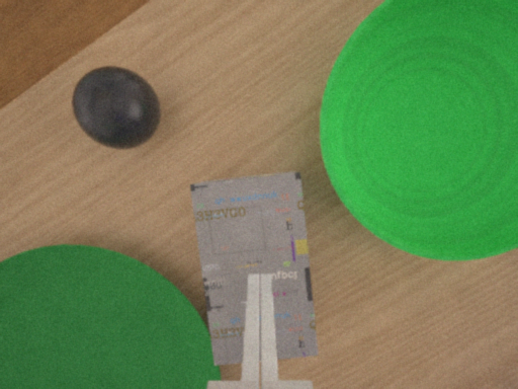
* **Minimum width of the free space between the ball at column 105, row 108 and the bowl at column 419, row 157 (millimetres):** 112
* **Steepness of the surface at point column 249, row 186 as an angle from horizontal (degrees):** 0
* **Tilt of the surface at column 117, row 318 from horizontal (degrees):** 0
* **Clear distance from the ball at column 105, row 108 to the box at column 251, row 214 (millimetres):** 46
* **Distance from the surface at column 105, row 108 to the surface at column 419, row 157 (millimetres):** 230
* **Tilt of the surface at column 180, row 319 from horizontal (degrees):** 22
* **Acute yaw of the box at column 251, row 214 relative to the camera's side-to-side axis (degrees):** 84
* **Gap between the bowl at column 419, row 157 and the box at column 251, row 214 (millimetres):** 17
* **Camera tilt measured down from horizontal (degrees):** 84
